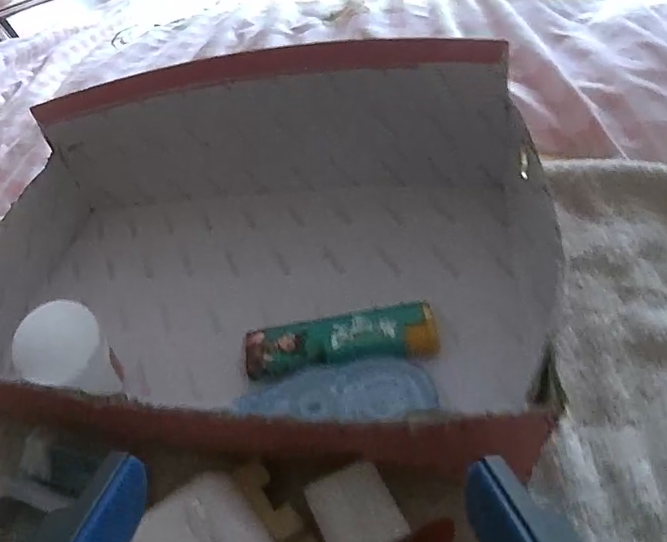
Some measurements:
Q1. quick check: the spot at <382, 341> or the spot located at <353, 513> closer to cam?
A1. I'd say the spot located at <353, 513>.

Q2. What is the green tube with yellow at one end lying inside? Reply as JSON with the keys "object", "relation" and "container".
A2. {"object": "green tube", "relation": "in", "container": "open box"}

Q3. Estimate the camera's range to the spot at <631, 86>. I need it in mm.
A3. Maybe 305 millimetres.

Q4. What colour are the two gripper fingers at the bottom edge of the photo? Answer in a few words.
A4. Blue and dark grey

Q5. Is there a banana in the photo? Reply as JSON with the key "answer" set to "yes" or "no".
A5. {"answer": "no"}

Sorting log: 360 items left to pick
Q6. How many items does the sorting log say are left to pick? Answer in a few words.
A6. 360 items

